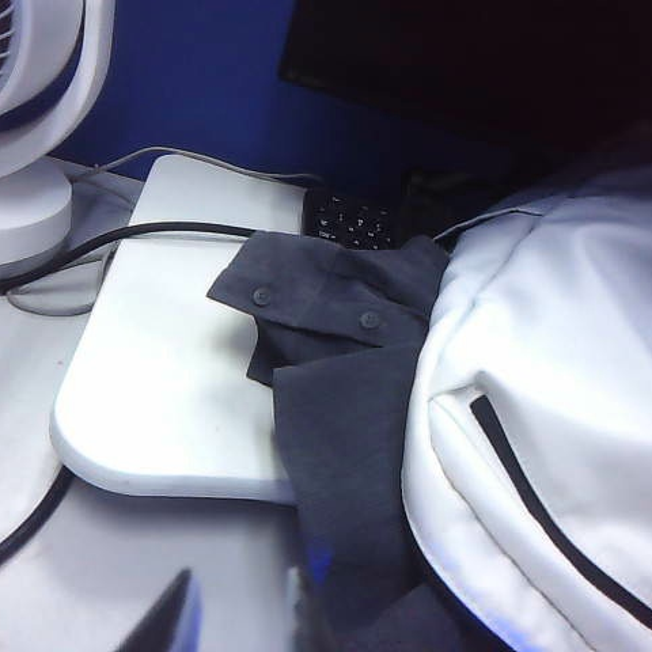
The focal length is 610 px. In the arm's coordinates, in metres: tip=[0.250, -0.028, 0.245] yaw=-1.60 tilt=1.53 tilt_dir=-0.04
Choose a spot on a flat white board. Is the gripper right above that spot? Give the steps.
Flat white board: at (158, 394)
Spot straight below the gripper: below the image
Error right in the image ≈ -0.042 m
Error up in the image ≈ 0.227 m
Image right, in the arm's axes = (cos(yaw), sin(yaw)) = (cos(-1.60), sin(-1.60)) = (-0.029, -1.000)
Image up, in the arm's axes = (-sin(yaw), cos(yaw)) = (1.000, -0.029)
Move = error right × image right + error up × image up = -0.042 × (-0.029, -1.000) + 0.227 × (1.000, -0.029) = (0.228, 0.035) m
Goal = tip + move = (0.250, -0.028) + (0.228, 0.035) = (0.478, 0.007) m
Length of the move = √(0.228² + 0.035²) = 0.231 m
Lined up (within 0.02 m)? 0.231 ≥ 0.02, so no
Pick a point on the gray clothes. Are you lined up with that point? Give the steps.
Gray clothes: at (333, 394)
Spot straight below the gripper: below the image
Error right in the image ≈ 0.047 m
Error up in the image ≈ 0.183 m
Image right, in the arm's axes = (cos(yaw), sin(yaw)) = (cos(-1.60), sin(-1.60)) = (-0.029, -1.000)
Image up, in the arm's axes = (-sin(yaw), cos(yaw)) = (1.000, -0.029)
Move = error right × image right + error up × image up = 0.047 × (-0.029, -1.000) + 0.183 × (1.000, -0.029) = (0.182, -0.052) m
Goal = tip + move = (0.250, -0.028) + (0.182, -0.052) = (0.432, -0.080) m
Length of the move = √(0.182² + (-0.052)²) = 0.189 m
Lined up (within 0.02 m)? 0.189 ≥ 0.02, so no
